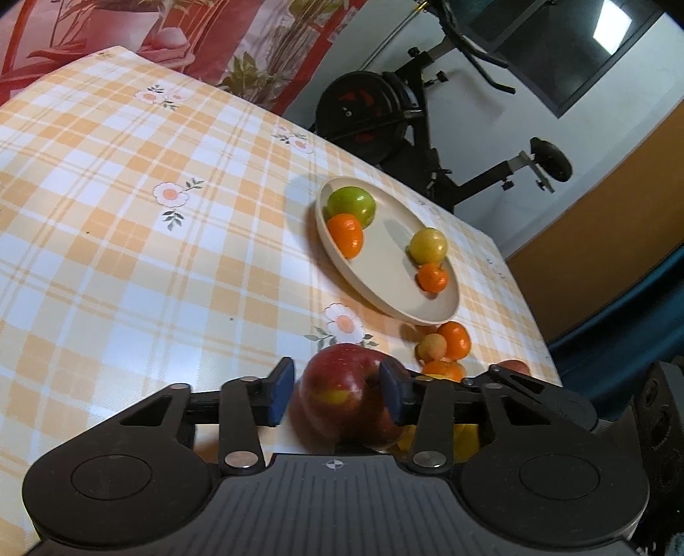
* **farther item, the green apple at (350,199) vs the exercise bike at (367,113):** the exercise bike
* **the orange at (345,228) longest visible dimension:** 4.0 centimetres
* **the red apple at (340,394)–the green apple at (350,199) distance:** 20.5 centimetres
